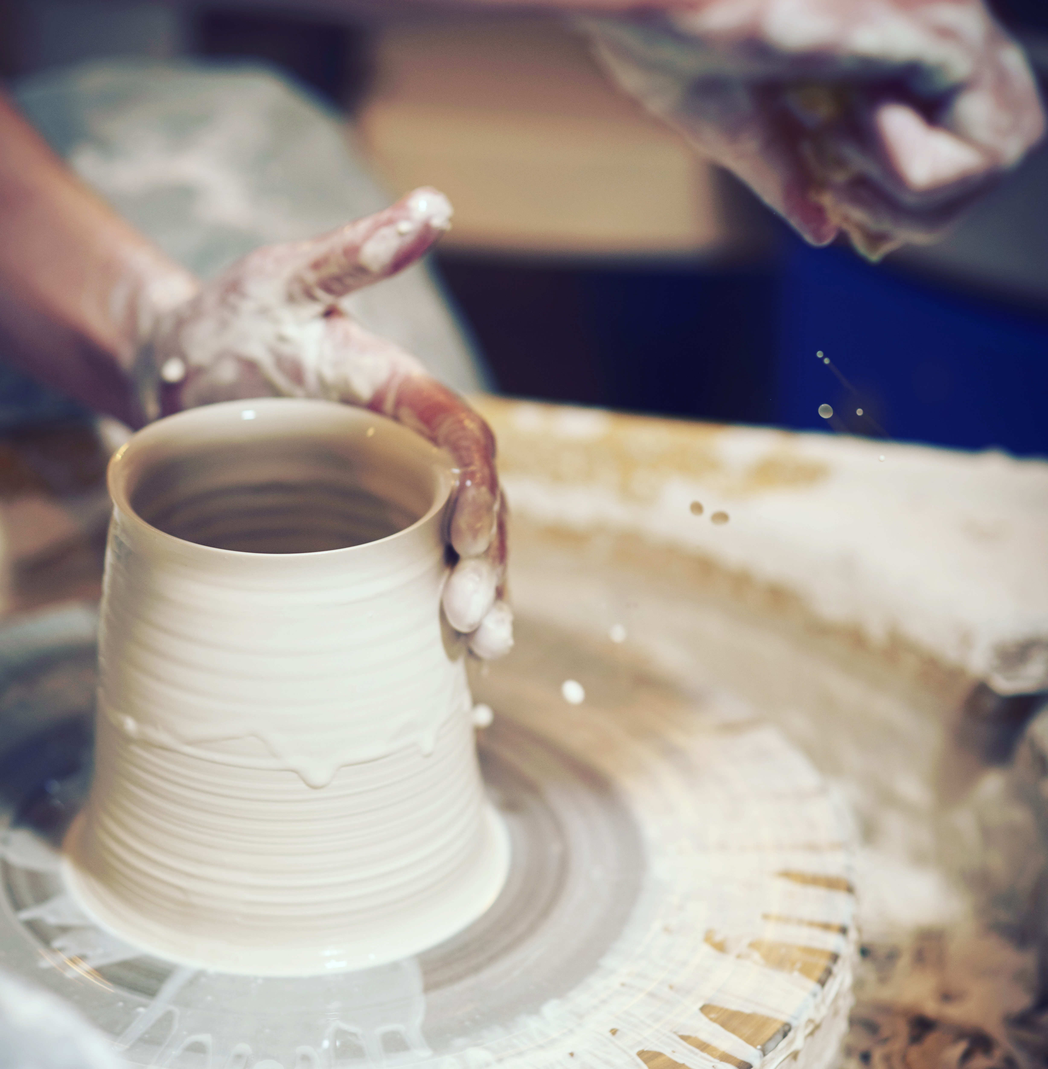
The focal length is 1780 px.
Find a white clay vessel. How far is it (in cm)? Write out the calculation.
Position in the image: (282, 699)
Endpoints: (270, 400), (291, 973)
Size in pixels = sqrt((291 - 270)^2 + (973 - 400)^2) = 573 px
Real size ≈ 18.0 cm
Distance from the camera = focal length * real size / size in pixels = 1780 * 18.0 / 573 = 55.9 cm
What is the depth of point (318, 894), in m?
0.558
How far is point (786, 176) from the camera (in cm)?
61.1
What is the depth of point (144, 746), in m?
0.554
